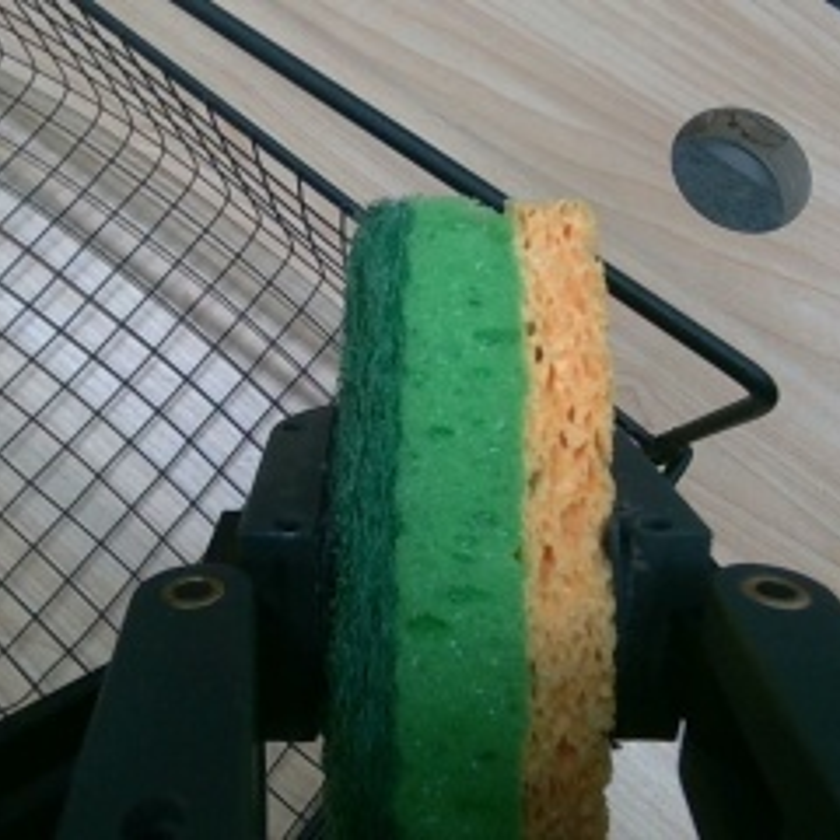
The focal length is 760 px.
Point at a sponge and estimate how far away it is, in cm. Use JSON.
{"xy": [474, 677], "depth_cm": 6.7}
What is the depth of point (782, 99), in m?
0.269
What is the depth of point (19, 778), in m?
0.064
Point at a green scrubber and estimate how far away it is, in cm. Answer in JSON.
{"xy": [425, 719], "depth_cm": 6.7}
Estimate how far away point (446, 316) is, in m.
0.075
